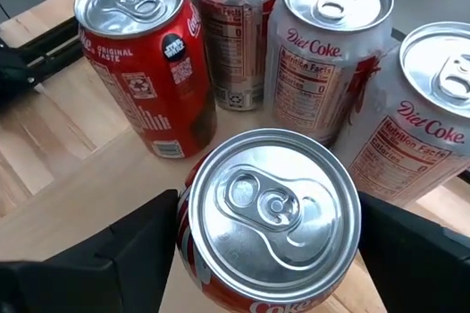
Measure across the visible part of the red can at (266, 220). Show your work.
True size ~ 5.6 cm
Endpoints: (179, 220), (360, 220)
Apparent size = 360 - 179 = 181 px
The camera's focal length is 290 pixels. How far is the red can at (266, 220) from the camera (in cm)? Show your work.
Distance from the camera = focal length * true size / apparent size = 290 * 5.6 / 181 = 9.0 cm
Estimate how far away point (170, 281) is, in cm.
19.7
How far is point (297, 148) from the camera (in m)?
0.098
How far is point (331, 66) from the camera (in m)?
0.142
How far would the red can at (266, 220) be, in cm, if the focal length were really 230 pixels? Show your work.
Distance from the camera = focal length * true size / apparent size = 230 * 5.6 / 181 = 7.1 cm
